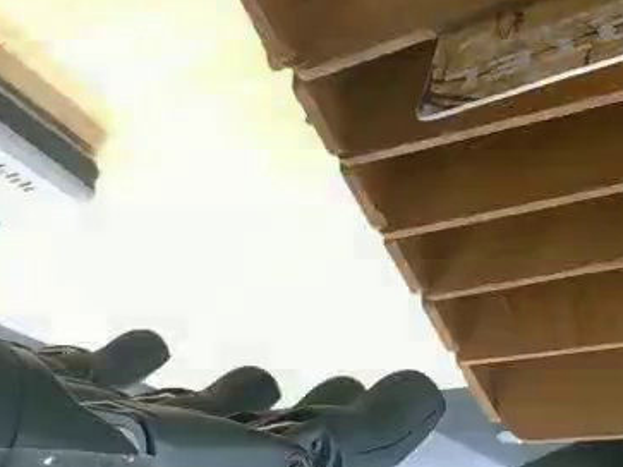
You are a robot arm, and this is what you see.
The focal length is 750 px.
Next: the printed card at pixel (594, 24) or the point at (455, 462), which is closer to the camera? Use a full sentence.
Comparing the printed card at pixel (594, 24) and the point at (455, 462), the smaller distance from the camera belongs to the printed card at pixel (594, 24).
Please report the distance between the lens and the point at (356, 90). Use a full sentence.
From where the picture was taken, the point at (356, 90) is about 0.191 m away.
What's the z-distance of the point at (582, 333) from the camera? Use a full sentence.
The estimated depth of the point at (582, 333) from the camera is 0.212 m.
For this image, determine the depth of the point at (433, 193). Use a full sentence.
The point at (433, 193) appears at a camera distance of 0.199 m.
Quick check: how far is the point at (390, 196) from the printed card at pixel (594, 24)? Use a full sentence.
Measured point to point, the point at (390, 196) and the printed card at pixel (594, 24) are 0.083 m apart.
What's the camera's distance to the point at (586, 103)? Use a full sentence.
Looking through the camera, the point at (586, 103) is about 0.161 m away.
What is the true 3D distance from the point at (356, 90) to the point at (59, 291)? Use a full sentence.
distance from the point at (356, 90) to the point at (59, 291) is roughly 0.368 m
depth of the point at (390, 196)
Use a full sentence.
The camera is separated from the point at (390, 196) by 0.203 m.
